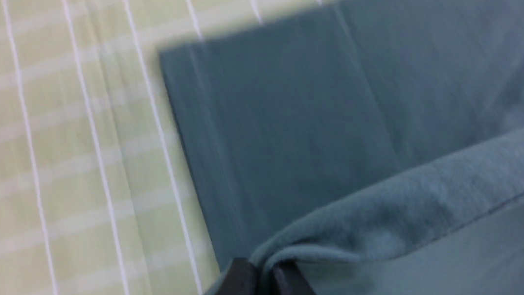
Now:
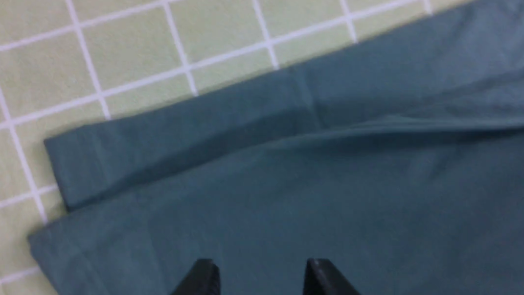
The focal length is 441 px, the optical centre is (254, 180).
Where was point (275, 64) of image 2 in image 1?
[319, 3]
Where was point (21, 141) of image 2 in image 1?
[143, 57]
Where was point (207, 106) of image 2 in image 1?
[268, 30]
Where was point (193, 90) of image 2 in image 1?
[260, 22]
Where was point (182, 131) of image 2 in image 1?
[250, 46]
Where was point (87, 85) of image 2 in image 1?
[188, 20]
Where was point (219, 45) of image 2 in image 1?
out of view
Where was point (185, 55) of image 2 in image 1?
out of view
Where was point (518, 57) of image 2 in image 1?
out of view
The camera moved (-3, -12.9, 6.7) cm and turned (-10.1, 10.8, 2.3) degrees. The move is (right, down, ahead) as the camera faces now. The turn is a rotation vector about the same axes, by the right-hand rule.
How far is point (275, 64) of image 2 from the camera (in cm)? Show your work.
In image 1: (319, 3)
Lens distortion: small
Corrected for the turn = (319, 3) rotated by (10.1, -10.8, -2.3) degrees = (228, -94)
Disparity in y = -94 - 64 = -158 px
Pixels from centre = -94 - 180 = -274 px
Depth = (focal length · move down - pixels from centre · move ahead) / disparity = (441 · (-12.9) - (-274) · 6.7) / (-158) = (-5688.9 - (-1835.8)) / (-158) = -3853.1 / (-158) = 24.4 cm
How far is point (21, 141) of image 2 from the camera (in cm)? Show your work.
In image 1: (143, 57)
Lens distortion: small
Corrected for the turn = (143, 57) rotated by (10.1, -10.8, -2.3) degrees = (30, -38)
Disparity in y = -38 - 141 = -179 px
Pixels from centre = -38 - 180 = -218 px
Depth = (focal length · move down - pixels from centre · move ahead) / disparity = (441 · (-12.9) - (-218) · 6.7) / (-179) = (-5688.9 - (-1460.6)) / (-179) = -4228.3 / (-179) = 23.6 cm
